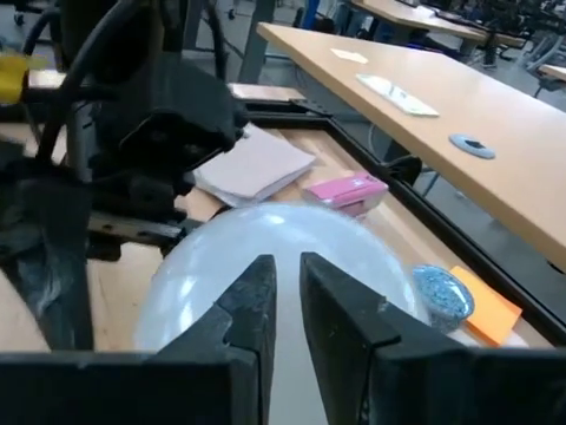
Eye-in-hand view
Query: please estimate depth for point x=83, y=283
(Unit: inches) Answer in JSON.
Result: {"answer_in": 6.1}
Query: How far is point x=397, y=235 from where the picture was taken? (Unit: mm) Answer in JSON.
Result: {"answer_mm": 468}
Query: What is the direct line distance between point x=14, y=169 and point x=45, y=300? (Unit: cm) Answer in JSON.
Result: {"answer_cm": 5.7}
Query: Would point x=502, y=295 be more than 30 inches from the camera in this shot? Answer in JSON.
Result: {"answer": false}
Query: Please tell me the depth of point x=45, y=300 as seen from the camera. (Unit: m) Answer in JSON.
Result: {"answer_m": 0.150}
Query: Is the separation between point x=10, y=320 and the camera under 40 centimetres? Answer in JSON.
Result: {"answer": true}
